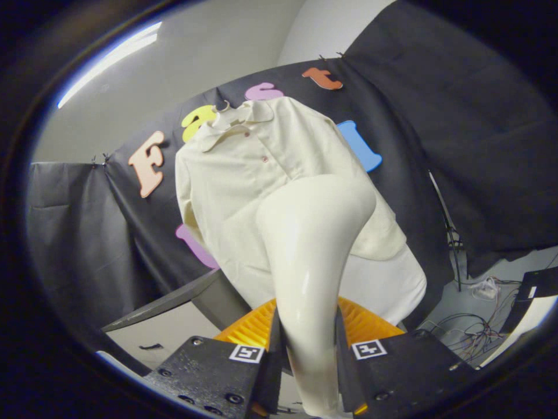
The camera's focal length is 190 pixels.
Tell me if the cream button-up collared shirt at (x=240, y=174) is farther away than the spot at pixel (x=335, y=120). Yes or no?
No.
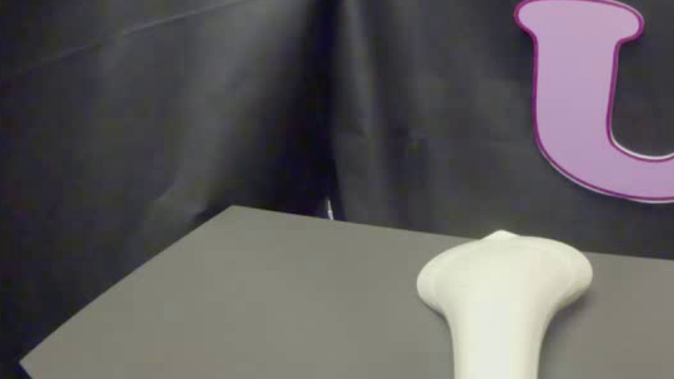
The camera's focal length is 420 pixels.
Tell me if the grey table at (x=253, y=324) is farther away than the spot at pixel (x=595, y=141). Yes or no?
No.
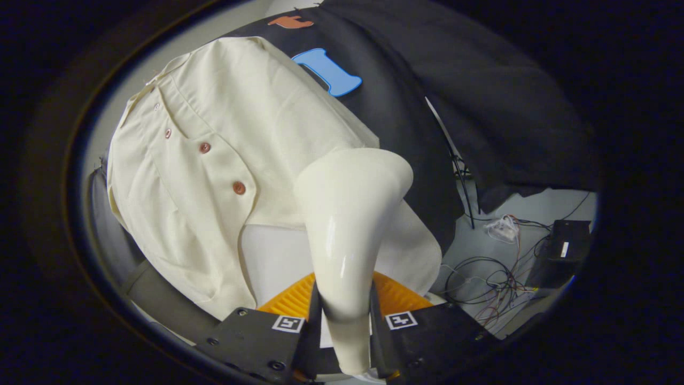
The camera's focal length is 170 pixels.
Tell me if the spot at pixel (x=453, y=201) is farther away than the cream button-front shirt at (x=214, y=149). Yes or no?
Yes.
